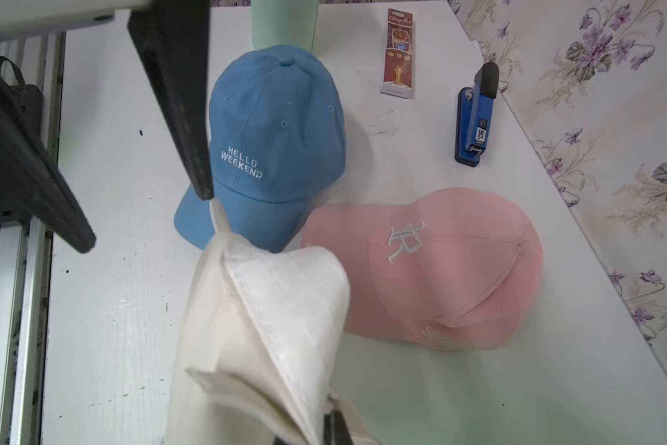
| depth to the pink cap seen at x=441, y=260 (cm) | 28.9 |
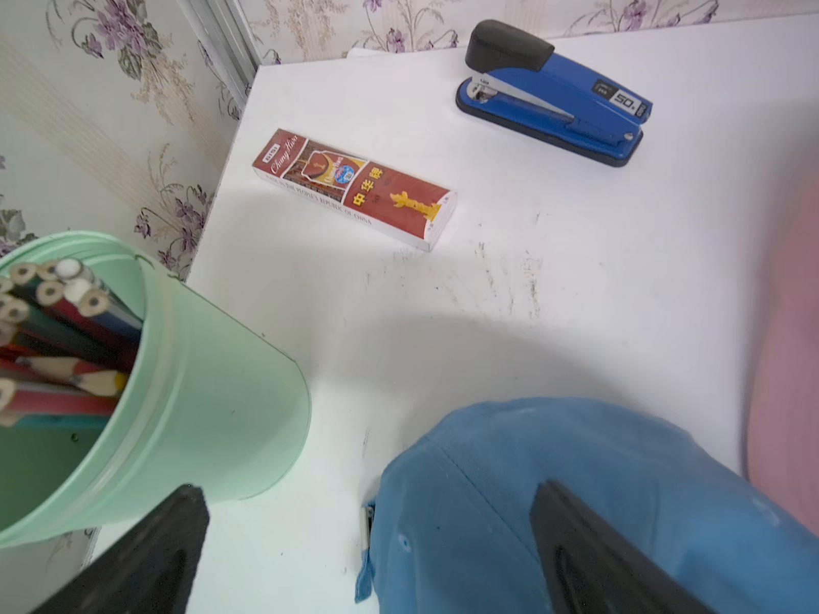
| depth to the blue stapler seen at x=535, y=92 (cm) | 27.3 |
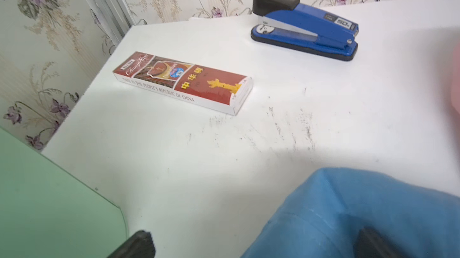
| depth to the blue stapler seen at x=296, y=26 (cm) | 29.0 |
